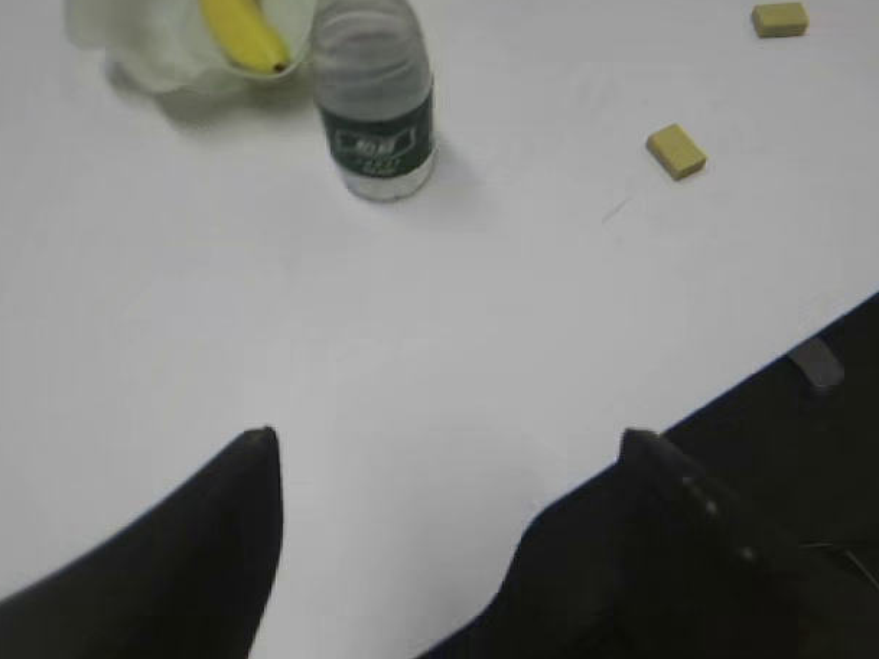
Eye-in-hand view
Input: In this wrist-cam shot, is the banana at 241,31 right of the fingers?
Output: Nope.
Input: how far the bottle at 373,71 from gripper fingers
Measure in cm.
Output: Approximately 26.2 cm.
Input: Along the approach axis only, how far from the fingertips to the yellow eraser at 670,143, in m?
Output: Approximately 0.344 m.
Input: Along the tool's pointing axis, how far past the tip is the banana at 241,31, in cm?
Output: Approximately 37.0 cm.
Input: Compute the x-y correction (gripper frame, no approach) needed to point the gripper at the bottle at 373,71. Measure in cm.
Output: 3.1 cm to the left / 4.8 cm up.
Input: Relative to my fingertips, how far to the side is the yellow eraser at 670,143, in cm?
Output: 14.5 cm to the right.
